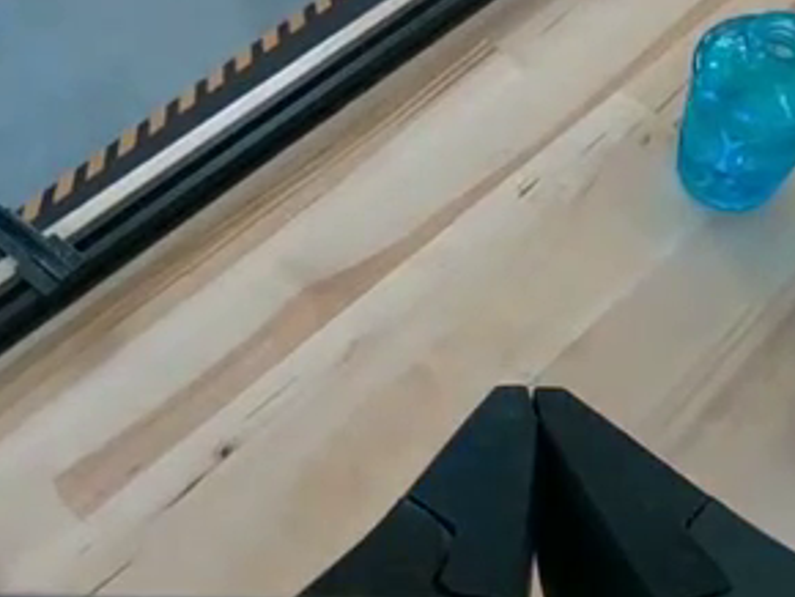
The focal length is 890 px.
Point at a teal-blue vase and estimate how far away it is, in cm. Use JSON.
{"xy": [766, 69], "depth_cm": 38.9}
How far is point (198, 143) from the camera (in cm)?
46.7
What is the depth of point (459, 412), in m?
0.41
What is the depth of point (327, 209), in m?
0.46
